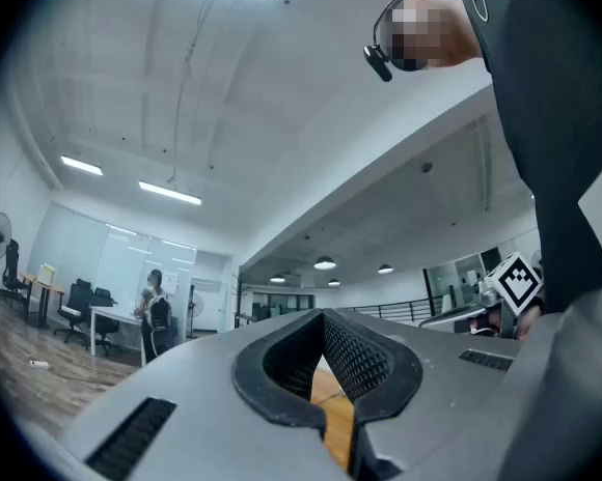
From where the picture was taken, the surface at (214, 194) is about 3.87 m away.
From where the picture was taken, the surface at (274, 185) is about 3.18 m away.
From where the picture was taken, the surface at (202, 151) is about 2.76 m away.
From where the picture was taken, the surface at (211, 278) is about 5.68 m away.
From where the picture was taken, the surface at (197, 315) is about 5.38 m away.
